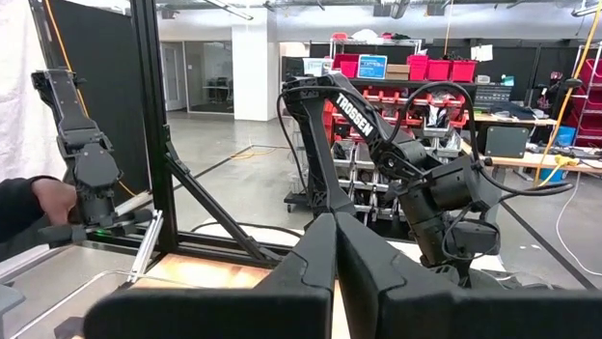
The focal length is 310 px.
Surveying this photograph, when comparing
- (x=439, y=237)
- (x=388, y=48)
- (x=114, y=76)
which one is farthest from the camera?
(x=388, y=48)

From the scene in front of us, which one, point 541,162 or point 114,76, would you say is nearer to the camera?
point 541,162

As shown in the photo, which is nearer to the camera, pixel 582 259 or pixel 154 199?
pixel 154 199

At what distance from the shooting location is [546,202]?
318.6cm

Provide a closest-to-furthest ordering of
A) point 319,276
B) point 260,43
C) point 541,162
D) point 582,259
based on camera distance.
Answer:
point 319,276 → point 541,162 → point 582,259 → point 260,43

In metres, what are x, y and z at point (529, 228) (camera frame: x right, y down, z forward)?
(1.988, 0.514, 2.666)

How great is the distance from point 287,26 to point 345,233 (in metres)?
5.784

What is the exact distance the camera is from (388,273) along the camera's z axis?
0.207 ft

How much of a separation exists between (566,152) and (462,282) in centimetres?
216.5

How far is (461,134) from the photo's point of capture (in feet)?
7.266

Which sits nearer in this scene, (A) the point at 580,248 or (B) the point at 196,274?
(B) the point at 196,274

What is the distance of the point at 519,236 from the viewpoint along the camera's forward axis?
2.513 m

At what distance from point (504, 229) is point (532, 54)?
8.423ft

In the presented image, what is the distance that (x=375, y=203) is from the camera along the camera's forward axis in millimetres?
2177

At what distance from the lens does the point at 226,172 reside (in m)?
3.782

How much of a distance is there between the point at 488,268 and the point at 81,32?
9.757ft

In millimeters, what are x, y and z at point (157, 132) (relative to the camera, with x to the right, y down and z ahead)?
(-295, -75, 637)

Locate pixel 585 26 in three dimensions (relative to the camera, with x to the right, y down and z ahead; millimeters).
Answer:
(3888, -1954, 4211)

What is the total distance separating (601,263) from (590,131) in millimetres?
2186

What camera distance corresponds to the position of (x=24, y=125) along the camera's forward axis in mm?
1990

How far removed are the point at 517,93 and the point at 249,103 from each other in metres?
4.060

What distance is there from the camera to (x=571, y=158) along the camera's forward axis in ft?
6.049

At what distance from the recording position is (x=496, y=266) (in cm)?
68.4
